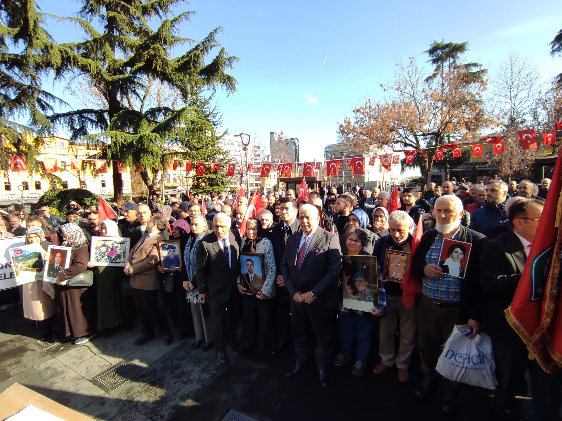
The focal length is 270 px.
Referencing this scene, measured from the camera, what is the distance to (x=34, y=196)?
133 ft

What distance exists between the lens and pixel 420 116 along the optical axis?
65.9 ft

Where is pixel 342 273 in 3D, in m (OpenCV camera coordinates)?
(0.71, 0.74, 3.15)

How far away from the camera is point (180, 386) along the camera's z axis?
10.3 ft

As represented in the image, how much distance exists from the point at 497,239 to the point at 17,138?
48.2 ft

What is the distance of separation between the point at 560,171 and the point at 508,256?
3.88ft

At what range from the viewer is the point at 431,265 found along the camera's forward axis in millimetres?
2543

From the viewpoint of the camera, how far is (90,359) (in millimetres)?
3760

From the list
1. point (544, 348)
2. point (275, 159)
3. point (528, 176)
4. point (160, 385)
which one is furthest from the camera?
point (275, 159)

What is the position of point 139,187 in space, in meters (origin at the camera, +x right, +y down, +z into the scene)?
(-18.83, -3.01, 35.97)

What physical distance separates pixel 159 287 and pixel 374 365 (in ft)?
10.4

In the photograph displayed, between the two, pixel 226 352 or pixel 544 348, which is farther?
pixel 226 352

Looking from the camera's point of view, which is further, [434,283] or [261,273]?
[261,273]

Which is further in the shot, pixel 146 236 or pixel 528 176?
pixel 528 176

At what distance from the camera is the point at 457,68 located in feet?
67.8

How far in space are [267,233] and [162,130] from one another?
1317 cm

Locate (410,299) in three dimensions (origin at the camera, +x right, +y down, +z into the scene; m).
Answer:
(1.36, 0.93, 2.83)

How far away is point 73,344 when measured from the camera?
13.7 ft

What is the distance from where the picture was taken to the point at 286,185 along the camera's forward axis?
62.4 feet

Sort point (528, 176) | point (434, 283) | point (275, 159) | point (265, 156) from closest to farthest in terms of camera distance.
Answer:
point (434, 283) < point (528, 176) < point (265, 156) < point (275, 159)

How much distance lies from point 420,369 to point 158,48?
17236 millimetres

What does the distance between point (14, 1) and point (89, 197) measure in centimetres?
849

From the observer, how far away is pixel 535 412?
1.86m
